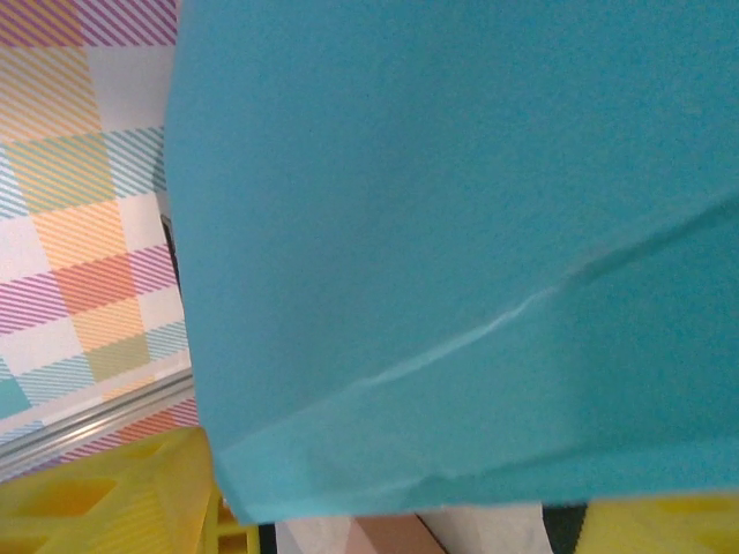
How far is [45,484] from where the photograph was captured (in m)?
0.069

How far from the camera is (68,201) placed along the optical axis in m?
0.508

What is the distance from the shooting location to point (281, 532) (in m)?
0.727

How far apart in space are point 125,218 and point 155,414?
0.417 meters

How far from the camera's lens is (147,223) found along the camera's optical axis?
0.585 metres

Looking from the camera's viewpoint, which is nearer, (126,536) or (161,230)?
(126,536)

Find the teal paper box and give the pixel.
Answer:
(462, 231)

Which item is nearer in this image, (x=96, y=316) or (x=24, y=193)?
(x=24, y=193)

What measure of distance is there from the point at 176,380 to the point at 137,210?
398 millimetres

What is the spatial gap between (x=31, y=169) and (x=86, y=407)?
467mm

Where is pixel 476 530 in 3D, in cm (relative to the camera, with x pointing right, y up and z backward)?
(7.1, -16.0, -28.6)

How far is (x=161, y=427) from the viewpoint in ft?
2.666

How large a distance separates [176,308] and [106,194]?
0.247 m

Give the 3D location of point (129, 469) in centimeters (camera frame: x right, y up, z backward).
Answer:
(-3.8, -3.1, -7.3)

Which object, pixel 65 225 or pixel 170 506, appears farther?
pixel 65 225

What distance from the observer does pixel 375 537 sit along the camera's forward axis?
32.5 centimetres

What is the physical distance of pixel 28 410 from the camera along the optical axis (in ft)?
2.257

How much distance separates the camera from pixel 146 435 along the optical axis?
80.0cm
